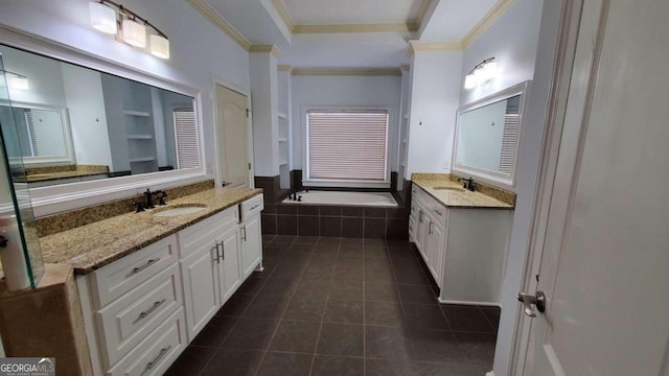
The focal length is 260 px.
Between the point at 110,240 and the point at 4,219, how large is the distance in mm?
540

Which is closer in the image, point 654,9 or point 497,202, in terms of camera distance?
point 654,9

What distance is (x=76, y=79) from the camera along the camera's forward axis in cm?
145

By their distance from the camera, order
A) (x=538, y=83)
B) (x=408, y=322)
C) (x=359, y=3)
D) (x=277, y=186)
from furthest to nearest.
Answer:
1. (x=277, y=186)
2. (x=359, y=3)
3. (x=408, y=322)
4. (x=538, y=83)

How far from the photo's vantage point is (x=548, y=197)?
2.63 feet

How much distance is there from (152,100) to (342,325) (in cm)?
219

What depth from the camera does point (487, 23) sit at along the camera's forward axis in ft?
8.47

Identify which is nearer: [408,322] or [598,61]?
[598,61]

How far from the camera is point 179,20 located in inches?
84.7

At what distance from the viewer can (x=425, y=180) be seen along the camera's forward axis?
3.52 metres

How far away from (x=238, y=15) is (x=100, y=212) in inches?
85.2

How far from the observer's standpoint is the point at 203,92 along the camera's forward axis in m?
2.50

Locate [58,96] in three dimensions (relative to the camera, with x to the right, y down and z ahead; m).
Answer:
(-1.44, -0.48, 1.37)

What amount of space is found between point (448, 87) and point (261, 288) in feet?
10.4

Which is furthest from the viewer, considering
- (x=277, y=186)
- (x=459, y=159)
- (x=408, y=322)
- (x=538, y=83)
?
(x=277, y=186)

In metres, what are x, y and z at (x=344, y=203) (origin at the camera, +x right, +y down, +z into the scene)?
(0.15, 0.22, 3.87)

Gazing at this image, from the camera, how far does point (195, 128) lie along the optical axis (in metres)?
2.44

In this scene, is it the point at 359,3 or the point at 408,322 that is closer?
the point at 408,322

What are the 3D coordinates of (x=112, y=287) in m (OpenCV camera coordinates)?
(-0.92, 0.41, 1.09)

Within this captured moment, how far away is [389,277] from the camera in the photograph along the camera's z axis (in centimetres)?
264

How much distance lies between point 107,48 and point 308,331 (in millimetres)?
2217

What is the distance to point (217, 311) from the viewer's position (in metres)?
2.02

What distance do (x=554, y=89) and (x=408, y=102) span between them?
3.06m
